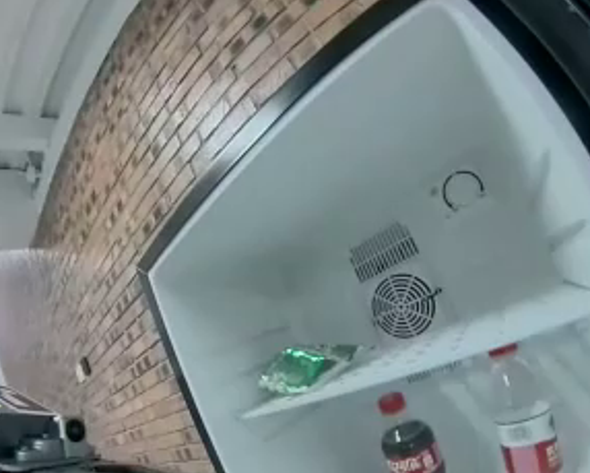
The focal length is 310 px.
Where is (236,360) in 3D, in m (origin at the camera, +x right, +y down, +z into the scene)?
(-0.072, 0.147, 0.351)

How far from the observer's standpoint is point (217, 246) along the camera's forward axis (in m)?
0.34

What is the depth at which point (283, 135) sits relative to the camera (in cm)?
23.4

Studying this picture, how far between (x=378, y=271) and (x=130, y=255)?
0.91 metres

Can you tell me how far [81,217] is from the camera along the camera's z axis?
126.7cm

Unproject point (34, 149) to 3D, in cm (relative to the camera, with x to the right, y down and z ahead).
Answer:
(-149.6, -61.5, 158.8)

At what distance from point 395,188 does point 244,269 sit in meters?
0.21

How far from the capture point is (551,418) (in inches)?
8.69

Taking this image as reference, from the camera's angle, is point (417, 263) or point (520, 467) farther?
point (417, 263)

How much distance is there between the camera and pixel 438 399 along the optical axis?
12.80 inches

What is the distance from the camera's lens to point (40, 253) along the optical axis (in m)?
1.70

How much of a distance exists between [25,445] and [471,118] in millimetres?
419

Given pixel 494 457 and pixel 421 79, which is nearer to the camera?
pixel 421 79

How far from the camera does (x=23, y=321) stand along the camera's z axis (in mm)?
2149

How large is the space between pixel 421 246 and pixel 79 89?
66.48 inches

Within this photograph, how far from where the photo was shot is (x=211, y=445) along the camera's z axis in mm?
277

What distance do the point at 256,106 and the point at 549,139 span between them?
0.65 meters

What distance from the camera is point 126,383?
1.05 meters

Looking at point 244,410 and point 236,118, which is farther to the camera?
point 236,118

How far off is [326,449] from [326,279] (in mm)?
239

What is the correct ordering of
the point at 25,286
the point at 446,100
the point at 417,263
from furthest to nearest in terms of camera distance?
the point at 25,286
the point at 417,263
the point at 446,100

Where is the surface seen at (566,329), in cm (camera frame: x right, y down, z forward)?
(27.6, 7.2, 25.0)

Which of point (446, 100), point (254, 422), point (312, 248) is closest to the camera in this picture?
point (446, 100)
